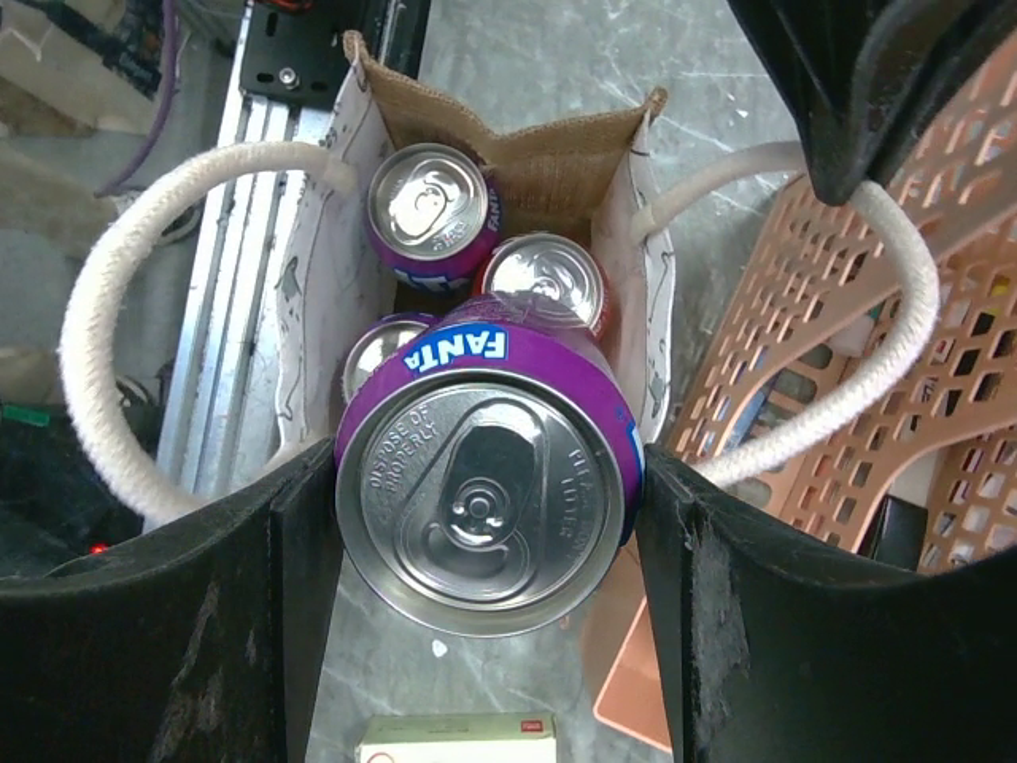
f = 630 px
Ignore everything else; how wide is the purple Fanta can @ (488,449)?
Maybe 61mm.

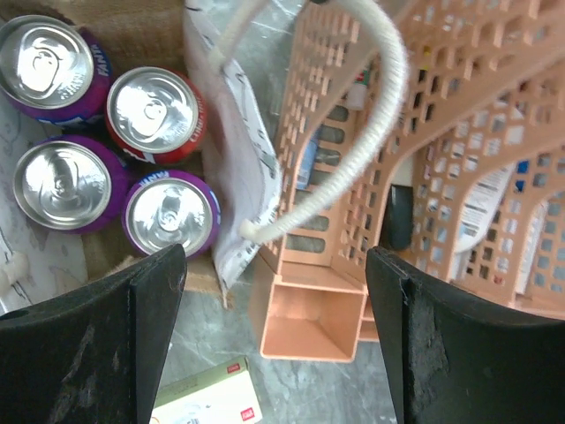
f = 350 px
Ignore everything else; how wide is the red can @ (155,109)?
Maybe 61mm.

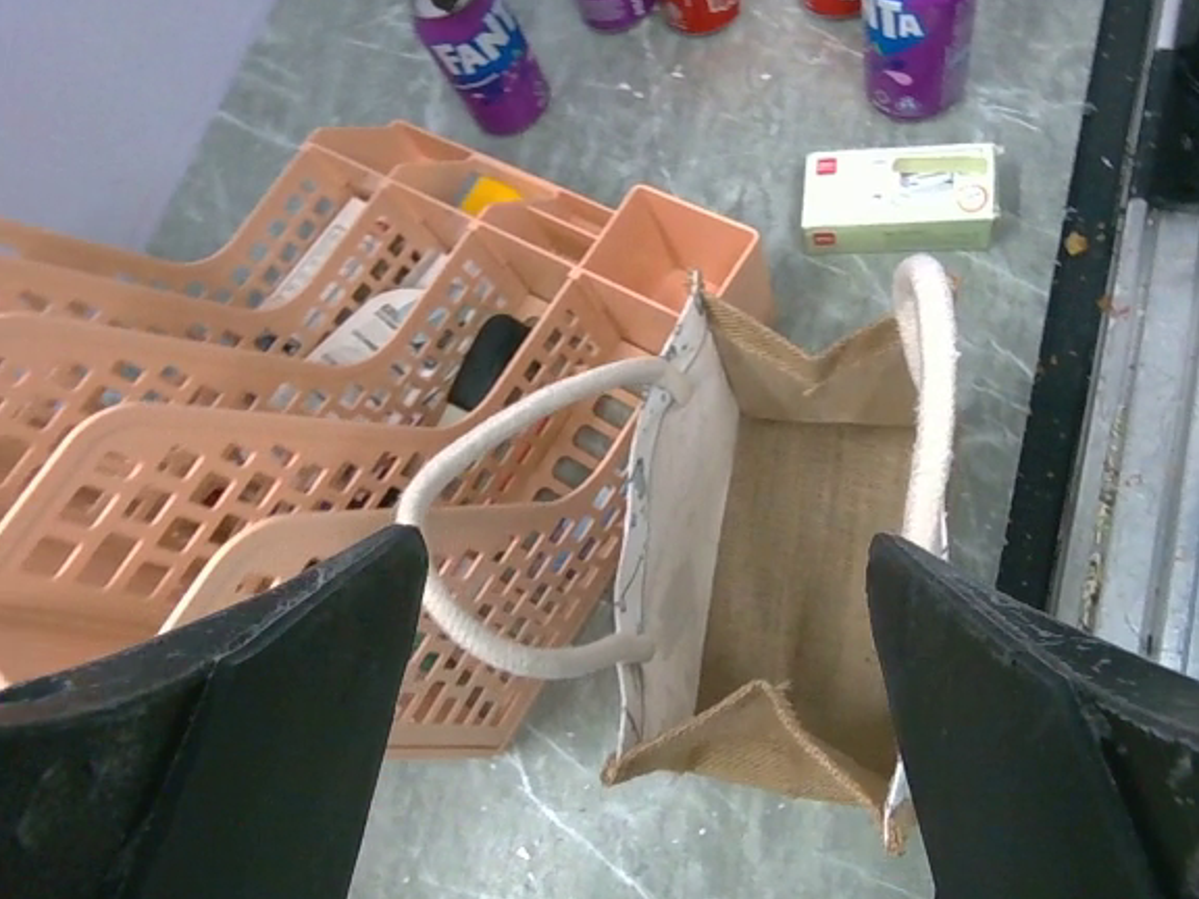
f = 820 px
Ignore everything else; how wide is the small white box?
Maybe 61mm.

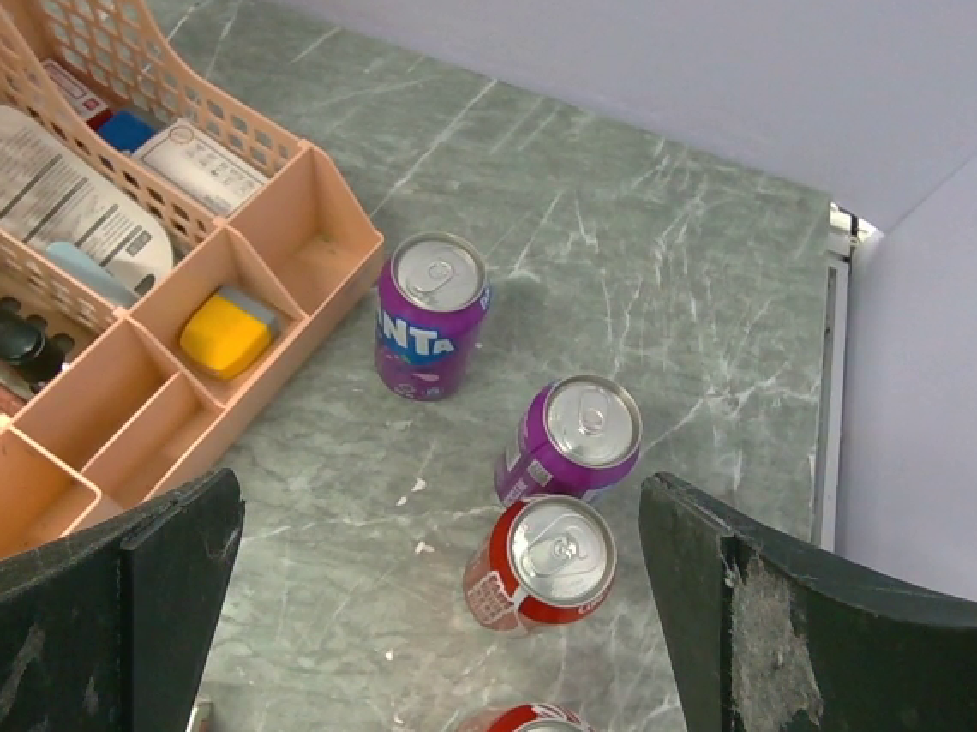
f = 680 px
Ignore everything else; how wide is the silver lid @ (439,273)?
Maybe 52mm.

